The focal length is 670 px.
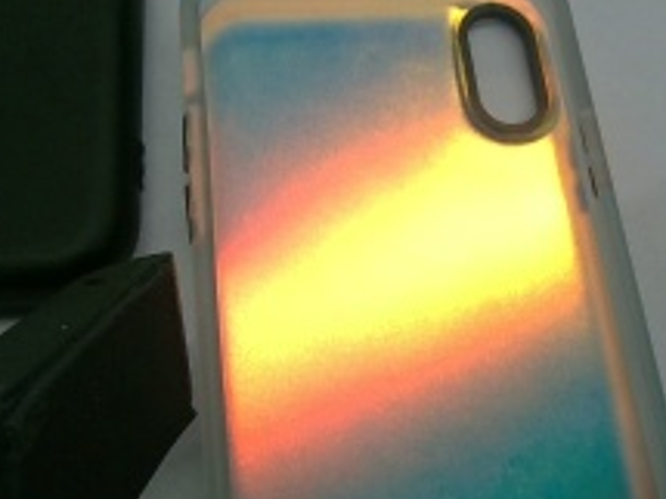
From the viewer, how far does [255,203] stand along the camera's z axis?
123 millimetres

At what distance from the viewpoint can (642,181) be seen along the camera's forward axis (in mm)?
129

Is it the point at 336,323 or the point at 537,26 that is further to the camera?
the point at 537,26

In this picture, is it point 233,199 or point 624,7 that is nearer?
point 233,199

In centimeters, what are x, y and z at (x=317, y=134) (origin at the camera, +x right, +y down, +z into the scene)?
(-0.2, -2.2, 12.9)

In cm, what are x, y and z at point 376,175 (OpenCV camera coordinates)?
(0.9, -1.4, 12.6)

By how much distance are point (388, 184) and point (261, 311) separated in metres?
0.033

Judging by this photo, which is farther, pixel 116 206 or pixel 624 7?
pixel 624 7

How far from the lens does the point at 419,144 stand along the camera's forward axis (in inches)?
5.07

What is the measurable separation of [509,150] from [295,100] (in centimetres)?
4.2

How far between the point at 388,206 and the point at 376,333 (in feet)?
0.079

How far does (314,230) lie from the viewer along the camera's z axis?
0.122 meters

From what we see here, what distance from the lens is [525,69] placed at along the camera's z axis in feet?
0.446

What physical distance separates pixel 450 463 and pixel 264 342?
0.037 metres

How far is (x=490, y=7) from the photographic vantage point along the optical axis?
5.55 inches

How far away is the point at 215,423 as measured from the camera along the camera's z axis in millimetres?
110

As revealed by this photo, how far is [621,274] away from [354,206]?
5.2 centimetres

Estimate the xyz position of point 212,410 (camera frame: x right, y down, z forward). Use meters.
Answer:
(-0.019, 0.026, 0.110)

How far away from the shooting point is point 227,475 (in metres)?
0.107

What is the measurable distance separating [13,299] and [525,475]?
8.6 cm

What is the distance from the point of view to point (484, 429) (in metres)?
0.111
